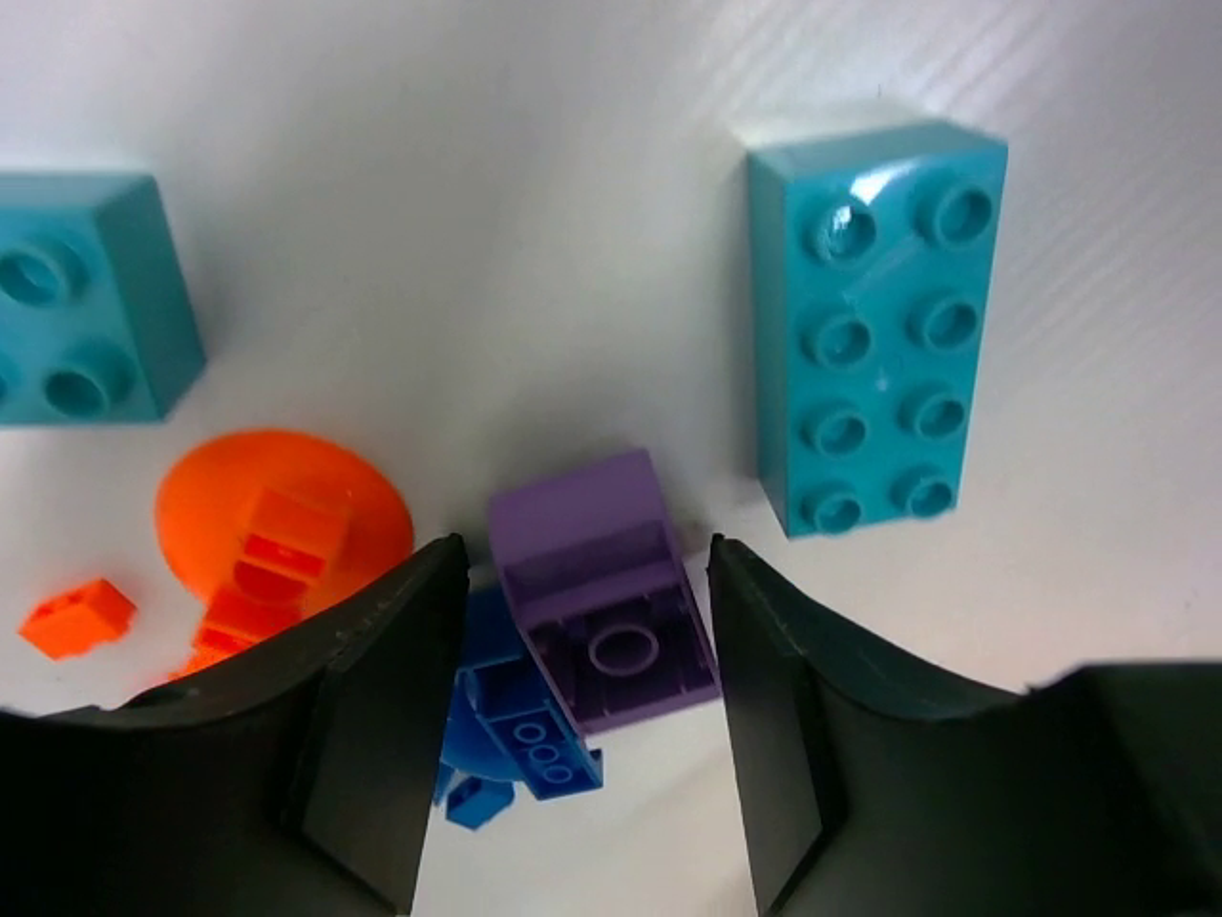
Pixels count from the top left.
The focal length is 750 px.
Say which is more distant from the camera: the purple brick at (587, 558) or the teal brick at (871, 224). The purple brick, it's more distant.
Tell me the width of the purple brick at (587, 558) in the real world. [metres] About 0.030 metres across.
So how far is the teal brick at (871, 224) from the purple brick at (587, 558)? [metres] Roughly 0.068 metres in a straight line.
